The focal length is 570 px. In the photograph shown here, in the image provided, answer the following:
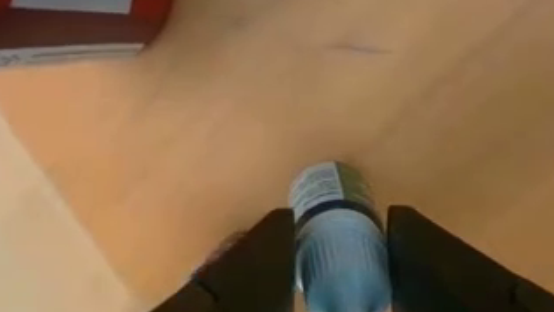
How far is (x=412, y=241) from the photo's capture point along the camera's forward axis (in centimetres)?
8.8

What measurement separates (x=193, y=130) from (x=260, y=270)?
7.9cm

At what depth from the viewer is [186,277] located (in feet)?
0.531

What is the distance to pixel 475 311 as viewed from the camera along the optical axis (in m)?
0.065

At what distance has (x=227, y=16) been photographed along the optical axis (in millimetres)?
142

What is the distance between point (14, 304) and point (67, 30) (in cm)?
11.2

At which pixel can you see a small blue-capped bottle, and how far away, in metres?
(335,272), 0.098 metres

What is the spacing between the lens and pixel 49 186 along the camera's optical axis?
0.167 meters

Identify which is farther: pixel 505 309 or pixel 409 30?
pixel 409 30

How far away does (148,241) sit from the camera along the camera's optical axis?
16.3 cm

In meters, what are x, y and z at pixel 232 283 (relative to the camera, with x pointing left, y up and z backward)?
(0.006, -0.016, -0.074)

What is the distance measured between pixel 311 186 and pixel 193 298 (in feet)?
0.205

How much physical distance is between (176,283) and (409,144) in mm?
77

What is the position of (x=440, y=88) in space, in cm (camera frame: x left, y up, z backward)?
(-3.9, 1.6, -13.2)

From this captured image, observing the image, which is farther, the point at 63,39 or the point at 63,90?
the point at 63,90

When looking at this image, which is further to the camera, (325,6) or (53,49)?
(325,6)

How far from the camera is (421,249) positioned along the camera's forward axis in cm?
8.5

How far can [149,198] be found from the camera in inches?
6.28
